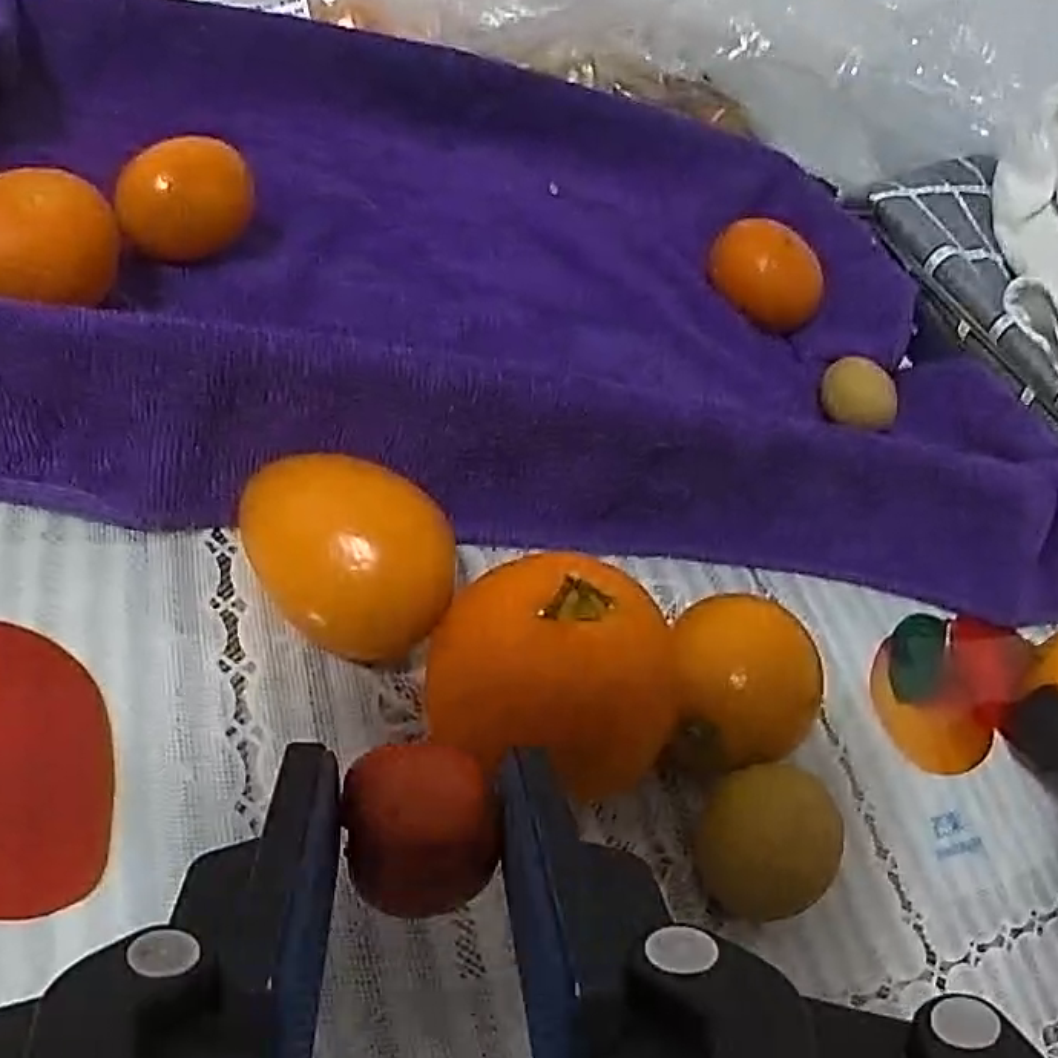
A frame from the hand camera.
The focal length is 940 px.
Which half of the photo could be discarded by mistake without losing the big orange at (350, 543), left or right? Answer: right
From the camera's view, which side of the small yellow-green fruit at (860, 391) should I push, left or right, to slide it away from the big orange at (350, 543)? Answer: left
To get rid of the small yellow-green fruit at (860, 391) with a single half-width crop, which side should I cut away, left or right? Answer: right
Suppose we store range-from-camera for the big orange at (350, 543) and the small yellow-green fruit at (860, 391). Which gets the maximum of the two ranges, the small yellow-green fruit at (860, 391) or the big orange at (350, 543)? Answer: the small yellow-green fruit
